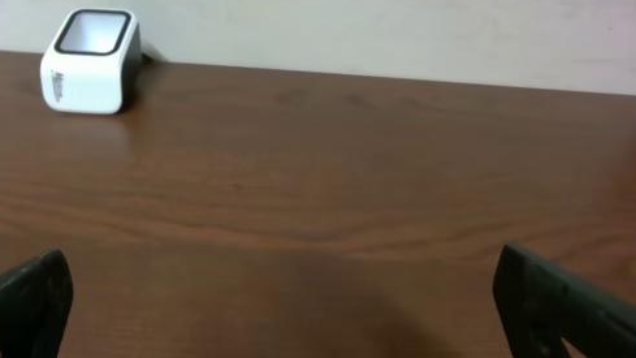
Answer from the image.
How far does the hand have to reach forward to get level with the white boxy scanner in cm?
Approx. 36.2 cm.
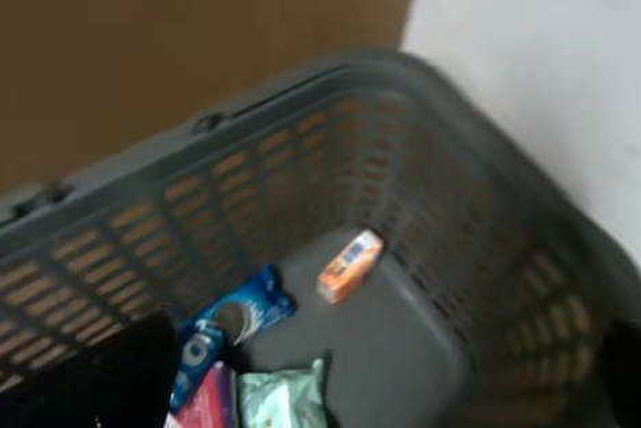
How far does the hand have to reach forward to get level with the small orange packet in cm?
Approx. 32.4 cm.
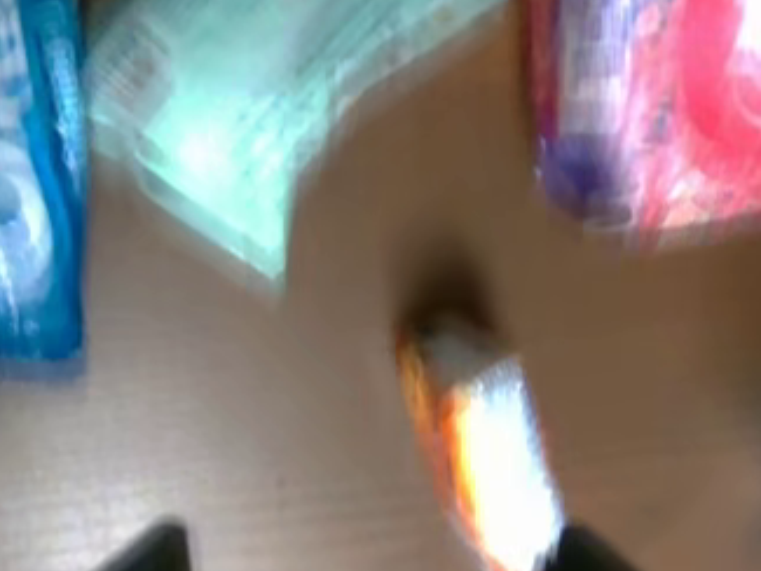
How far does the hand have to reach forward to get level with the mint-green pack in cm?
Approx. 14.0 cm.
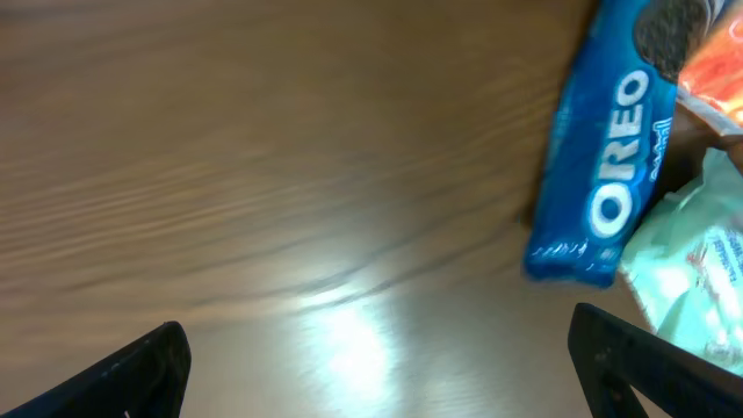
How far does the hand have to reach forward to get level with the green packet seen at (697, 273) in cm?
Approx. 9.2 cm.
